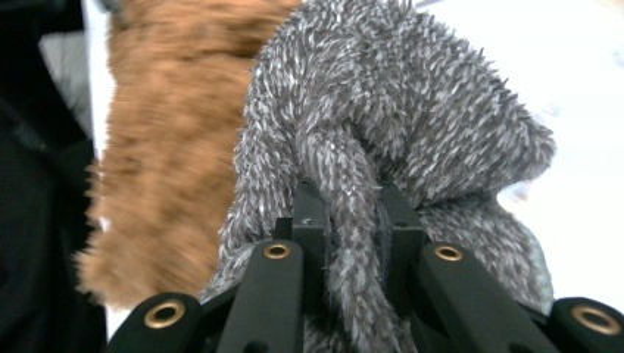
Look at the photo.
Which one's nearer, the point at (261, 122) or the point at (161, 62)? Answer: The nearer one is the point at (261, 122).
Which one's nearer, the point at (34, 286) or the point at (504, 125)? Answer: The nearer one is the point at (504, 125).
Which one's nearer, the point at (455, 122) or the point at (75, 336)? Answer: The nearer one is the point at (455, 122).
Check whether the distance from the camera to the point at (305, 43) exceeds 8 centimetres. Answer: Yes.
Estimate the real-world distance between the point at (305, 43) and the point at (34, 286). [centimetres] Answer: Somewhere around 29.4 centimetres.
